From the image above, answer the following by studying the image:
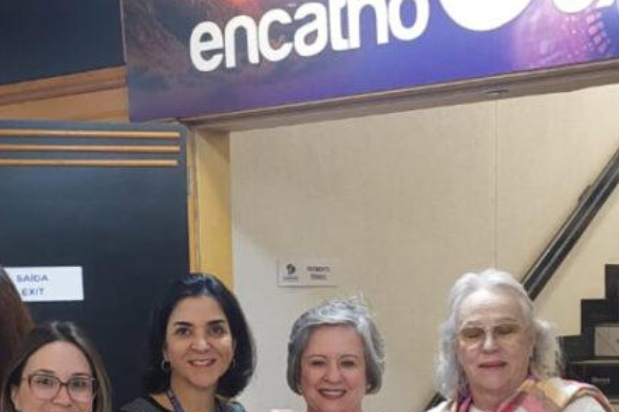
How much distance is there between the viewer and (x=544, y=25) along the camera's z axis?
9.83 feet

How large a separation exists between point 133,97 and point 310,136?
0.97 meters

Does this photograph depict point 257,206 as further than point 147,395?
Yes

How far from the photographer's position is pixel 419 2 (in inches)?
126

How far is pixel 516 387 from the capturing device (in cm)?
226

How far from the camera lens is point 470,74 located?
313 centimetres

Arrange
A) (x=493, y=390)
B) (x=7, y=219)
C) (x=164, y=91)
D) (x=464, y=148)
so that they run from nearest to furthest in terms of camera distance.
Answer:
(x=493, y=390) < (x=7, y=219) < (x=164, y=91) < (x=464, y=148)

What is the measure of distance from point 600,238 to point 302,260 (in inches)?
88.4

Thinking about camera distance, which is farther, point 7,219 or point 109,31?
point 109,31

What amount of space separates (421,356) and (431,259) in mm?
479

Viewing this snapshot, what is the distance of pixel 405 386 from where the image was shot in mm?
4818

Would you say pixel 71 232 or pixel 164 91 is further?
pixel 164 91

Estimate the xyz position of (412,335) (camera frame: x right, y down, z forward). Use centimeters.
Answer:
(50, 63, 489)

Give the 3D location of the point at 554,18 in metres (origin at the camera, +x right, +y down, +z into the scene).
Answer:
(0.70, -0.54, 2.98)

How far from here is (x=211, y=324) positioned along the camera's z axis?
8.01 ft

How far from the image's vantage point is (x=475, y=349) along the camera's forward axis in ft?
7.39

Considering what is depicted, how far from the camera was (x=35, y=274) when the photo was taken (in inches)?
116

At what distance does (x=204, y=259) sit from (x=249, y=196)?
358 mm

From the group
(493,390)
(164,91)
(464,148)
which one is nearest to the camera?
(493,390)

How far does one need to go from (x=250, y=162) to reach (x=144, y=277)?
1.04m

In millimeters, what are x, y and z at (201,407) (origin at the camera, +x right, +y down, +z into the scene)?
(-260, 486, 2420)

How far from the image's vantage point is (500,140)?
17.5 ft

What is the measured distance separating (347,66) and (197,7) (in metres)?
0.61
